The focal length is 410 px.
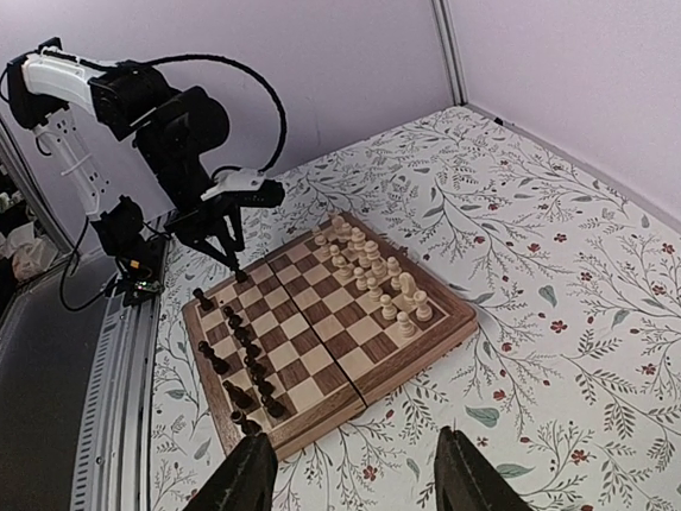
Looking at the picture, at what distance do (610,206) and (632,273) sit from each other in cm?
13.2

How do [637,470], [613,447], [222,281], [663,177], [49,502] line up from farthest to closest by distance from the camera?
[222,281] → [663,177] → [49,502] → [613,447] → [637,470]

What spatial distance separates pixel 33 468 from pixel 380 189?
712mm

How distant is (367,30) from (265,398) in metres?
0.761

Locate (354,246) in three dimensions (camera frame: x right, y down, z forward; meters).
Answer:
(0.018, -0.011, 0.522)

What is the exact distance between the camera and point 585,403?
302 mm

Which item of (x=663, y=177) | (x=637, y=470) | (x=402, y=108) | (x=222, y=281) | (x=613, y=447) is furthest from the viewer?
(x=402, y=108)

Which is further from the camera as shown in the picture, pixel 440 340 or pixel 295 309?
pixel 295 309

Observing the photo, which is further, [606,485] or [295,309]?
[295,309]

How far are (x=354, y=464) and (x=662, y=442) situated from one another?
0.911 feet

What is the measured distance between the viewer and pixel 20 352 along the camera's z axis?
64.6 centimetres

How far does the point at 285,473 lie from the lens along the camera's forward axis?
1.137ft

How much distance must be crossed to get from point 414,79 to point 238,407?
2.602 feet

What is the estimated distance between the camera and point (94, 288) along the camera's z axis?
2.404 ft

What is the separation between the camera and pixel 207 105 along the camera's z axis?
0.395m

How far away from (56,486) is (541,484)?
558mm

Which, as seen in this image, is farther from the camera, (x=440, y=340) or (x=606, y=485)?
(x=440, y=340)

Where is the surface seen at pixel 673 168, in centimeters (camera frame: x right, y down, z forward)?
(43.8, -11.2, 40.0)

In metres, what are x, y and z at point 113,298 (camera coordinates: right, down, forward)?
(-0.426, 0.083, 0.679)

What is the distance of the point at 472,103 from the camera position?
88.9 centimetres

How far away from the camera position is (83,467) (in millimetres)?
398

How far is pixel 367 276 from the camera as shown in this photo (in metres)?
0.486

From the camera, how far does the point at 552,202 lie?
0.518m
